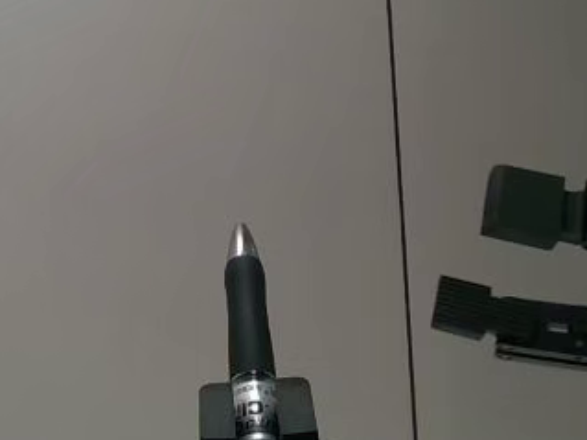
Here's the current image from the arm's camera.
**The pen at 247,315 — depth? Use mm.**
172 mm

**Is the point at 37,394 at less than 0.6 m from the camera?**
yes

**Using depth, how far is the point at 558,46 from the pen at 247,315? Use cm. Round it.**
61 cm

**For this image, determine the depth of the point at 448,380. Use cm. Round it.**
60 cm

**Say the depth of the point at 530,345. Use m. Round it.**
0.24 m

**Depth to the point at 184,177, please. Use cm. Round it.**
44 cm

